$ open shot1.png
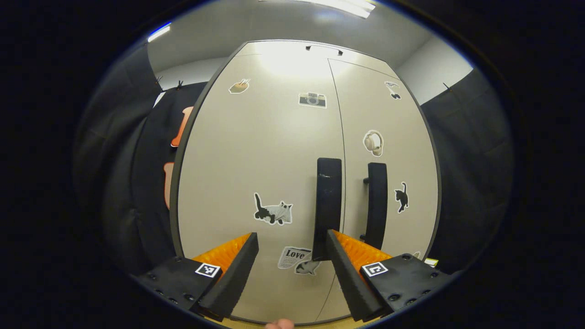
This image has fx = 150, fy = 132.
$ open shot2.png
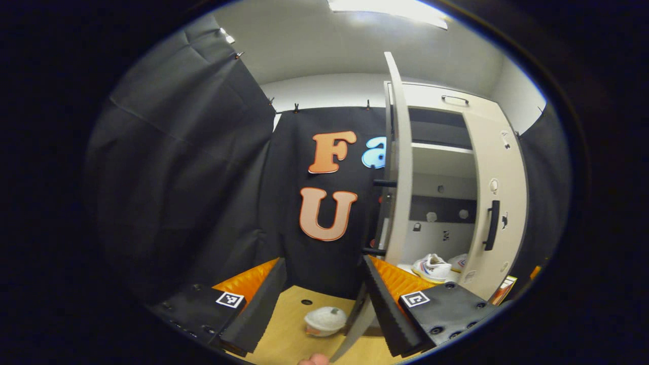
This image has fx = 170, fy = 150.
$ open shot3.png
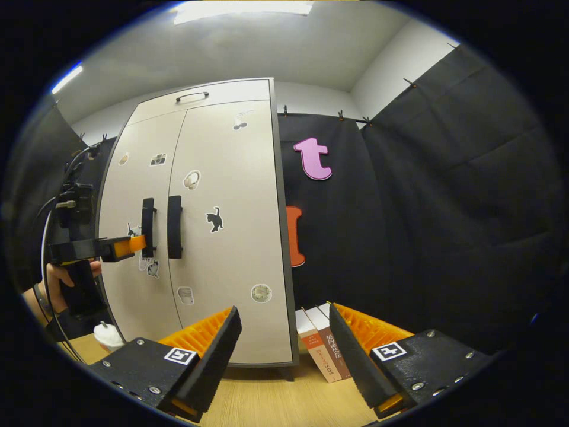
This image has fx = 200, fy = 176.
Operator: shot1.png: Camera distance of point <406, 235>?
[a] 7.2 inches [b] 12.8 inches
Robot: a
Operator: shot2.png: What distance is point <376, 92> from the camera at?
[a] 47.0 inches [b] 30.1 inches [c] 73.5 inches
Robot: a
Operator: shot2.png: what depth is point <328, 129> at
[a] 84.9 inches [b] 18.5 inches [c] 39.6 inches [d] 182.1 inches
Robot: c
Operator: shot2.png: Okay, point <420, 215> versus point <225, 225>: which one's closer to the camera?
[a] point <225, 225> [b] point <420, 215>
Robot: b
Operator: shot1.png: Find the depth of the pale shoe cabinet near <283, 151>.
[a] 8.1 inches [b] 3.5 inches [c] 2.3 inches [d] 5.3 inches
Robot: a
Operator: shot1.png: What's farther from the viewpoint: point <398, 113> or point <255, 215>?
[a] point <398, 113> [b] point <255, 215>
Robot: a
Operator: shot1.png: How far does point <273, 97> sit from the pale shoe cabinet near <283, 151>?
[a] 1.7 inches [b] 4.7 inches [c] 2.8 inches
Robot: b
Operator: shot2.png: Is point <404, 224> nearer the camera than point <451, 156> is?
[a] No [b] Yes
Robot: b
